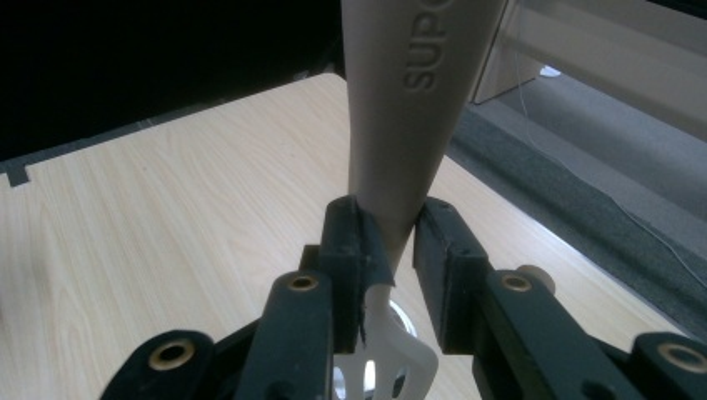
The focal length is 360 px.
The depth at pixel (617, 290) is 0.439 m.
From the lens, pixel (657, 154) is about 1.636 m away.
The range from the camera to pixel (264, 120) is 0.612 m.
The range from the camera to pixel (35, 297) is 0.385 m.
